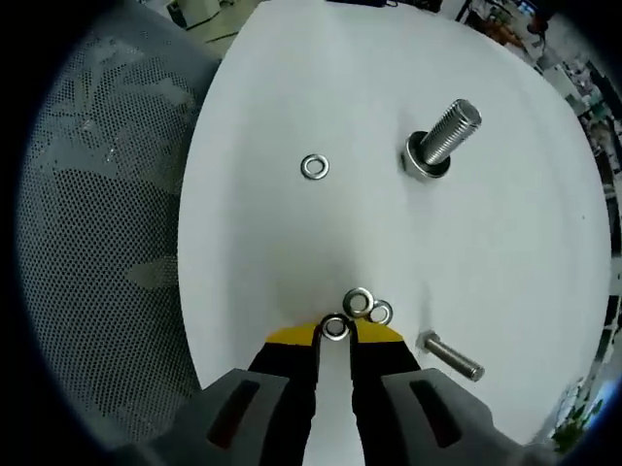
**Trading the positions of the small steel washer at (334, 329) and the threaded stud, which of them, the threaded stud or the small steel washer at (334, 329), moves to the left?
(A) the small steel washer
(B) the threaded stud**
B

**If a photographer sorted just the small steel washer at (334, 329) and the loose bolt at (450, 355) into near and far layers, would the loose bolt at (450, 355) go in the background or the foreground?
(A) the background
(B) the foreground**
B

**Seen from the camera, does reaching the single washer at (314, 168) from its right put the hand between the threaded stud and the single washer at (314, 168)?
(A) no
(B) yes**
B

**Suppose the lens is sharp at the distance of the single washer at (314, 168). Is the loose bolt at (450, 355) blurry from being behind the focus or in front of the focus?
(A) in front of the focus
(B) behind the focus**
A

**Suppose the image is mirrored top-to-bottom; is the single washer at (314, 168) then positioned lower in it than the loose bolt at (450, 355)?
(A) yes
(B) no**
A

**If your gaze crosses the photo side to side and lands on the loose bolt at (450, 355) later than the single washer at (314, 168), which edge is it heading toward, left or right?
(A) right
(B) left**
A

